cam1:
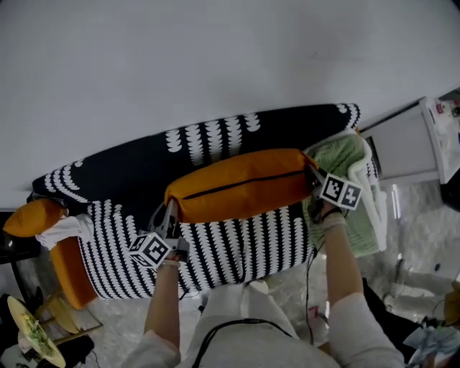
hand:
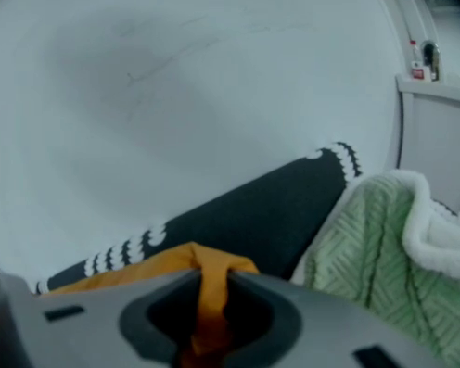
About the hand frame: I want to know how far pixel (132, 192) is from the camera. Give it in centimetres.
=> Around 25.8 cm
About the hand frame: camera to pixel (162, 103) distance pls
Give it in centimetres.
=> Around 22.2 cm
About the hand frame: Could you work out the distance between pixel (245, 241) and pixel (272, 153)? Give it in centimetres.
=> Around 19.9 cm
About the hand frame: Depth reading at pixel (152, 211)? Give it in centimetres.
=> Around 28.5 cm
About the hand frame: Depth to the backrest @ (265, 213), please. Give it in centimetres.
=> Around 27.9 cm
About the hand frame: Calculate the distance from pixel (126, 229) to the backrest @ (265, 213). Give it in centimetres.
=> Around 33.7 cm
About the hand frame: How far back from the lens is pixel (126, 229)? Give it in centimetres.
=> Around 28.1 cm
